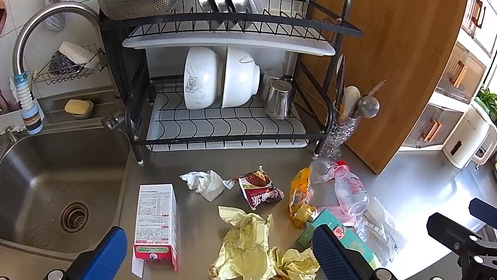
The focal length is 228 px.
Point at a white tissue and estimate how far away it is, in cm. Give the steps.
Pixel: (203, 180)
Endpoints: (189, 172), (221, 192)
Size in the image = √((221 − 189)² + (192 − 172)²) = 38 px
True size ≈ 7.3 cm
Depth = focal length × true size / size in the image = 228 × 7.3 / 38 = 43.8 cm
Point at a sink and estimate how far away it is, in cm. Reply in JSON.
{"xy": [48, 192], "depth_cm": 66.9}
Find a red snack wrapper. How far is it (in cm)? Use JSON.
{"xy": [260, 190], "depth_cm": 38.8}
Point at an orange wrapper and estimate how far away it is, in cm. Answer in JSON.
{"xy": [300, 192], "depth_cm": 35.4}
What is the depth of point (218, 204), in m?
0.43
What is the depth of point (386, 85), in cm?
36.5
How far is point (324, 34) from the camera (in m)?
0.44
